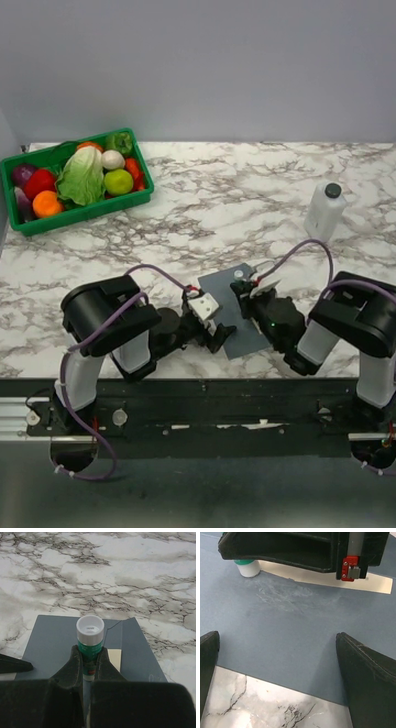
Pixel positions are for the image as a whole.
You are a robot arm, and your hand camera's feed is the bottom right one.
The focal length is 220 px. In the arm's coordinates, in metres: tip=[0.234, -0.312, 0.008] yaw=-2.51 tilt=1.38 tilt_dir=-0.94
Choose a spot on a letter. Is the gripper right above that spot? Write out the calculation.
Letter: pixel (378, 584)
Where the gripper would land: (276, 640)
Offset right in the image ≈ 0.082 m
Offset up in the image ≈ 0.048 m
Image right, in the arm's axes = (cos(yaw), sin(yaw)) = (cos(-2.51), sin(-2.51)) = (-0.807, -0.590)
Image up, in the arm's axes = (-sin(yaw), cos(yaw)) = (0.590, -0.807)
Move = offset right × image right + offset up × image up = 0.082 × (-0.807, -0.590) + 0.048 × (0.590, -0.807) = (-0.038, -0.087) m
New position = tip + move = (0.234, -0.312) + (-0.038, -0.087) = (0.196, -0.399) m
Length of the move = √((-0.038)² + (-0.087)²) = 0.095 m
Lined up (within 0.02 m)? 0.095 ≥ 0.02, so no
